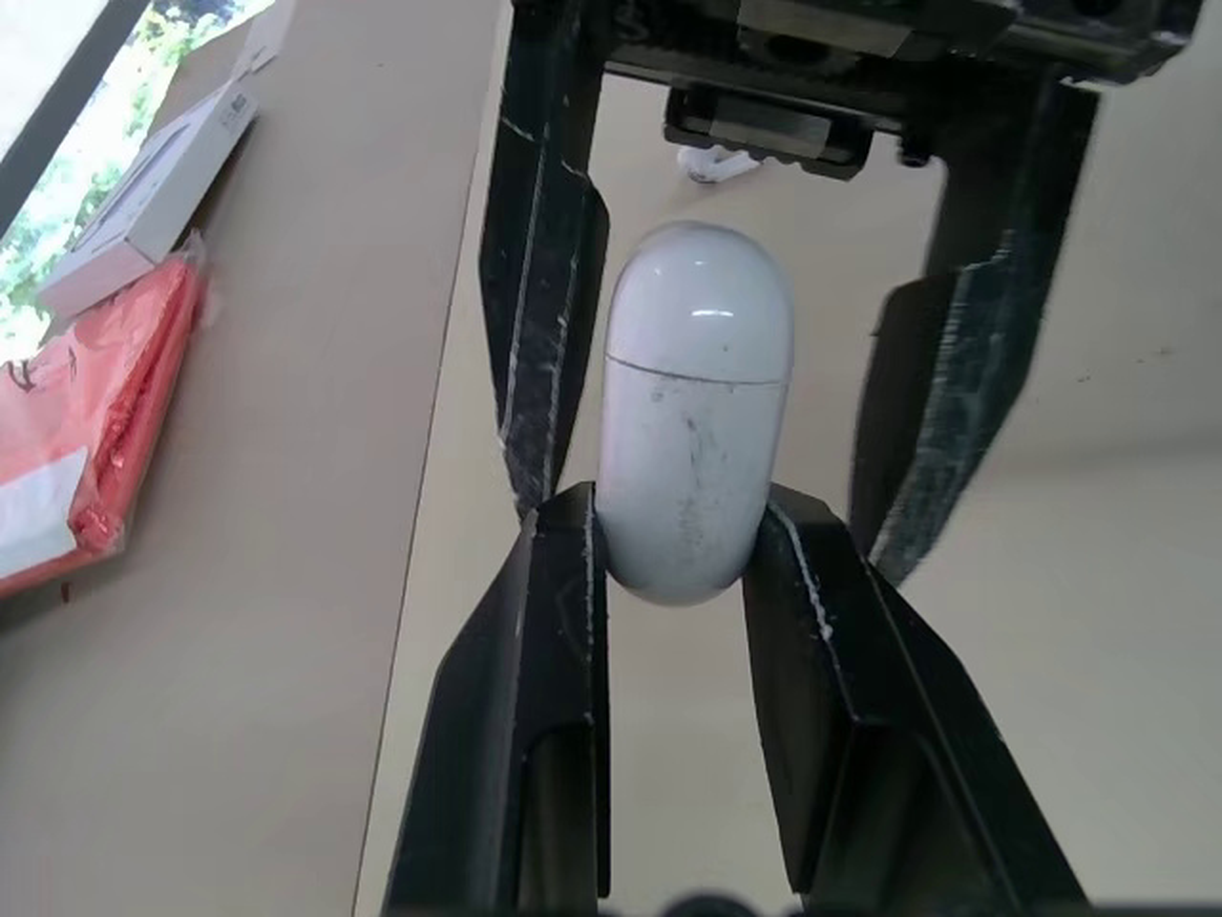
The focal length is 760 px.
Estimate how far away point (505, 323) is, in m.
0.10
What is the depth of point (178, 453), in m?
0.34
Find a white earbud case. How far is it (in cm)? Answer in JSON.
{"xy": [692, 430], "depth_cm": 7.8}
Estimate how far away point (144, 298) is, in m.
0.38
